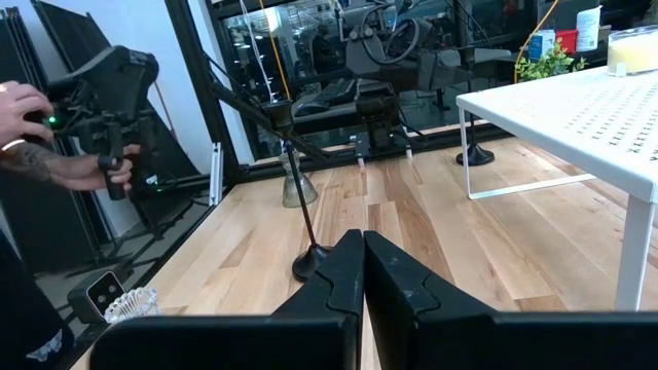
**Question:** Could you check if the point at [299, 39] is closer to the camera than 600 cm?
(a) No (b) Yes
**Answer:** (b)

**Question:** Depth to the point at [616, 45], please.
(a) 16.8 cm (b) 24.9 cm (c) 36.9 cm
**Answer:** (c)

**Question:** The point at [115, 20] or the point at [200, 188]: which one is farther away from the camera?
(a) the point at [200, 188] (b) the point at [115, 20]
**Answer:** (b)

**Question:** Give an estimate of the distance between the point at [299, 39] and the point at [115, 20].
(a) 434.6 cm (b) 241.4 cm (c) 134.0 cm
**Answer:** (c)

**Question:** I want the one farther from the camera, the point at [557, 286] or the point at [253, 181].
(a) the point at [557, 286] (b) the point at [253, 181]
**Answer:** (b)

**Question:** i need the depth for the point at [436, 184]
(a) 57.6 cm (b) 90.4 cm (c) 36.7 cm
**Answer:** (a)

